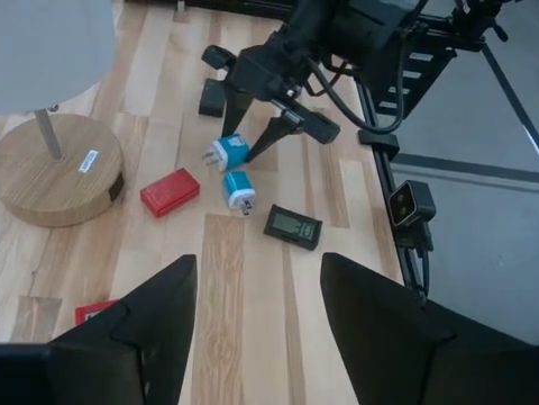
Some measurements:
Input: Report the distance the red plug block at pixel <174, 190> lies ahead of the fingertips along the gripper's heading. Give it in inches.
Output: about 12.2 inches
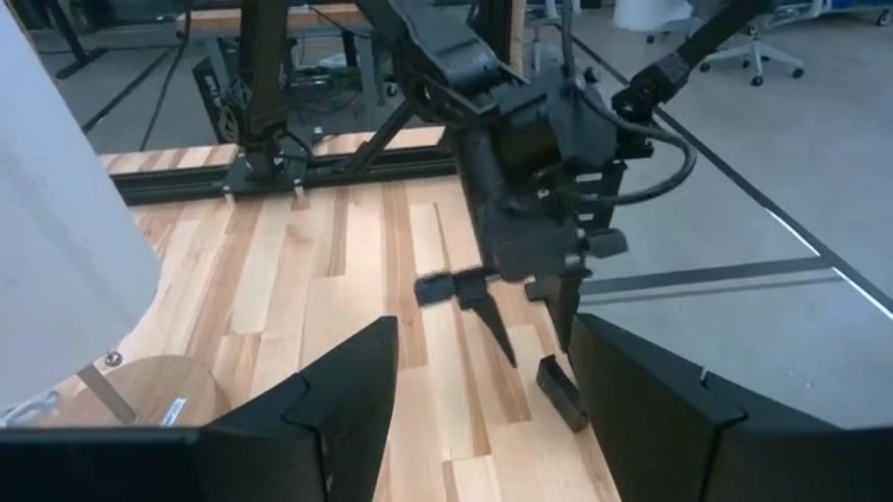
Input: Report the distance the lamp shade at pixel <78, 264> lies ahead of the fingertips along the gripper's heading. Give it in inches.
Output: about 5.3 inches
